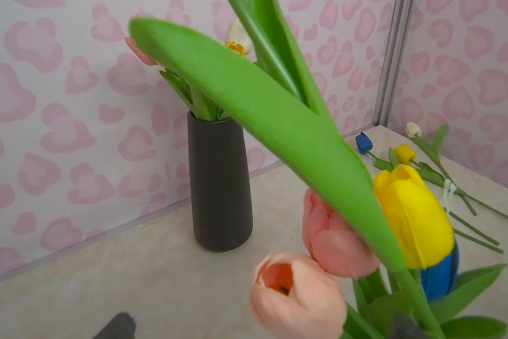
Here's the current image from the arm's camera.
<question>Which of the two, the black vase at (219, 180) or the green leaf at (472, 280), is closer to the gripper's fingertips right now? Return JSON.</question>
<answer>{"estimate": "green leaf"}</answer>
<question>Assuming the fingertips can cover 7 inches in a straight line, is the yellow tulip at (415, 214) too far for them to reach? Return JSON.</question>
<answer>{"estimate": false}</answer>
